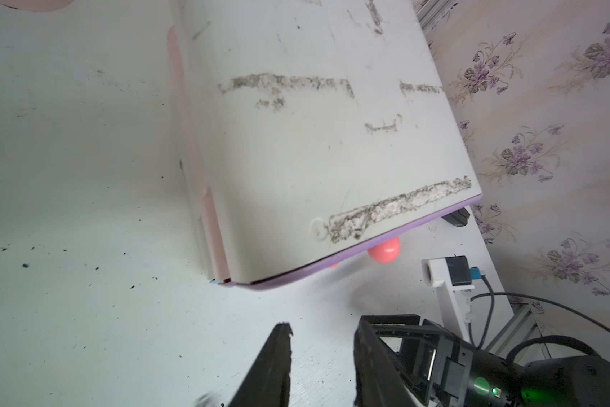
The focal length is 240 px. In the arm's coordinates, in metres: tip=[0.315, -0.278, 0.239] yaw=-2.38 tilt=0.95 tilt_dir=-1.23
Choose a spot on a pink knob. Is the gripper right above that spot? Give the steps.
Pink knob: at (384, 255)
Spot straight below the gripper: (227, 308)
Offset right in the image ≈ 0.068 m
Offset up in the image ≈ 0.036 m
Image right, in the arm's axes = (cos(yaw), sin(yaw)) = (cos(-2.38), sin(-2.38)) = (-0.724, -0.690)
Image up, in the arm's axes = (-sin(yaw), cos(yaw)) = (0.690, -0.724)
Move = offset right × image right + offset up × image up = 0.068 × (-0.724, -0.690) + 0.036 × (0.690, -0.724) = (-0.024, -0.073) m
New position = tip + move = (0.315, -0.278) + (-0.024, -0.073) = (0.291, -0.351) m
Length of the move = √((-0.024)² + (-0.073)²) = 0.077 m
Lined up (within 0.02 m)? 0.077 ≥ 0.02, so no
